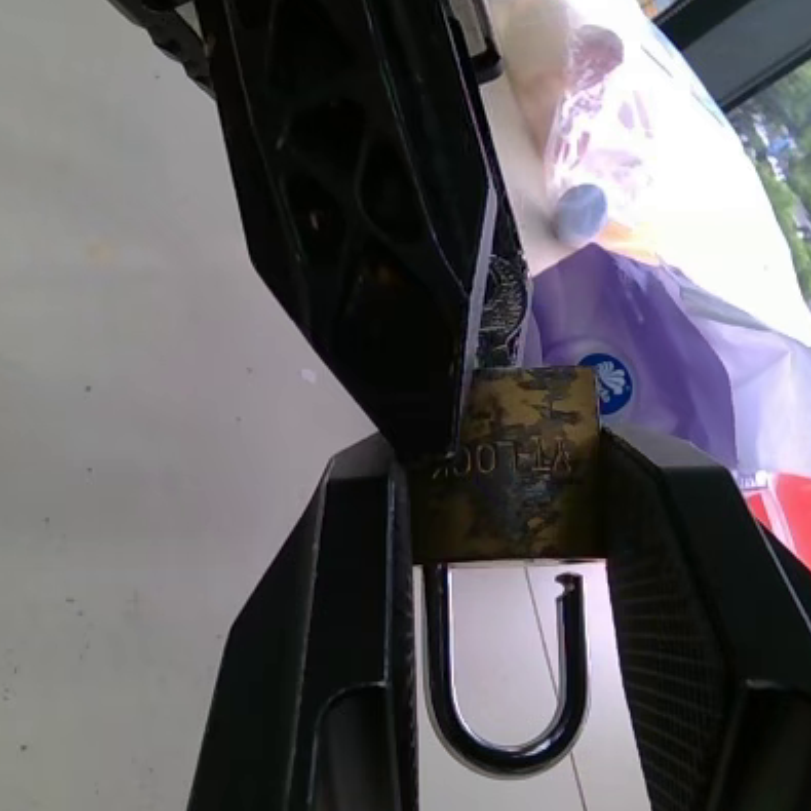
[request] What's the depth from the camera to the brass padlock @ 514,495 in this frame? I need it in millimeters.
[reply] around 92 mm
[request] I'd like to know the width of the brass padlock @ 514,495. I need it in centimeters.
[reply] around 2.2 cm
